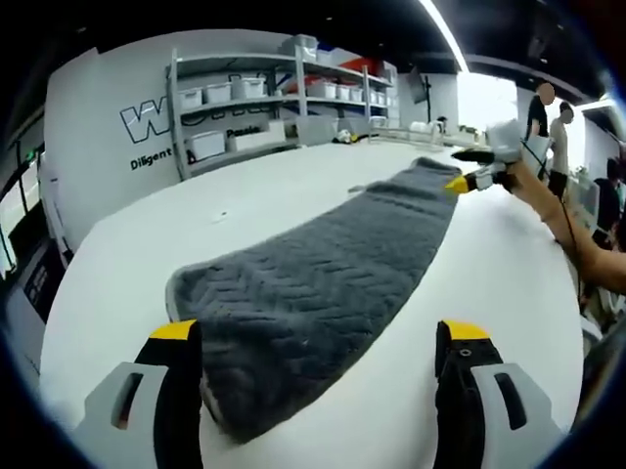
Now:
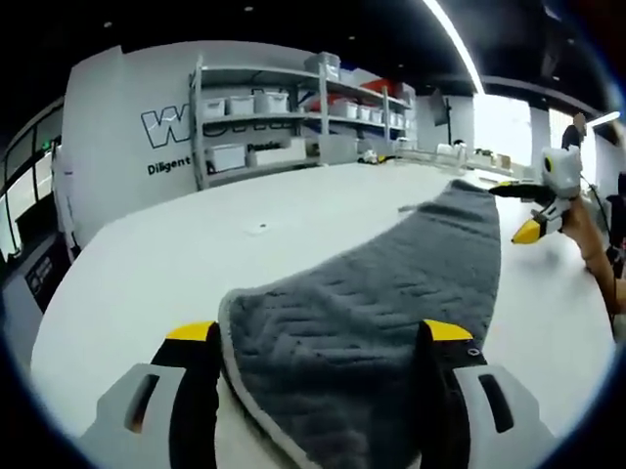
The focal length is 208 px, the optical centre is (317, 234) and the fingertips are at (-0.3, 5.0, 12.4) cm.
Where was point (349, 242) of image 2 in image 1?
[289, 223]
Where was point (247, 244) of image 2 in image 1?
[209, 232]
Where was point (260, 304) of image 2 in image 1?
[202, 278]
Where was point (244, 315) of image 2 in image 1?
[186, 286]
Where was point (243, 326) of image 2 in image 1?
[185, 296]
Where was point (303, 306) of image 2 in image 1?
[232, 279]
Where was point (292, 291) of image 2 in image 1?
[226, 266]
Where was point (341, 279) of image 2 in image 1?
[267, 257]
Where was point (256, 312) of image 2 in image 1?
[198, 284]
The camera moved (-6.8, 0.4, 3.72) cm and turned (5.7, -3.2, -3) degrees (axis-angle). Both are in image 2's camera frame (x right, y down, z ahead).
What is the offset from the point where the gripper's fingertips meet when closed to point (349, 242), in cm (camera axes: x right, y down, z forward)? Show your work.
Same point in image 1: (289, 223)
Lens distortion: small
With the camera's turn undone = (289, 223) rotated by (-5.7, 3.2, 3) degrees = (301, 243)
Disparity in x = 301 − 349 = -48 px
Pixels from centre = 301 − 317 = -16 px
Depth = (focal length × move right − pixels from centre × move ahead) / disparity = (208 × (-6.8) − (-16) × 3.72) / (-48) = (-1414.4 − (-59.52)) / (-48) = -1354.88 / (-48) = 28.2 cm
Right of the camera = (x − centre x) × depth / focal length = (349 − 317) × 28.2 / 208 = 4.3 cm
Down from the camera = (y − centre y) × depth / focal length = (242 − 234) × 28.2 / 208 = 1.1 cm
From the fingertips = (right, down, depth) − fingertips = (4.3, 1.1, 28.2) − (-0.3, 5.0, 12.4) = (4.6, -3.9, 15.8) cm
Is that point where the fingertips would close? no
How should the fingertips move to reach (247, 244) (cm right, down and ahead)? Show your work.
Same point in image 1: (209, 232)
Lens distortion: too large to triangulate
Depth by eye ≈ 28.6 cm
Right of the camera ≈ -9.9 cm
Down from the camera ≈ 1.5 cm
From the fingertips = (right, down, depth) − fingertips = (-9.9, 1.5, 28.6) − (-0.3, 5.0, 12.4) = (-9.6, -3.5, 16.2) cm
Is that point where the fingertips would close? no
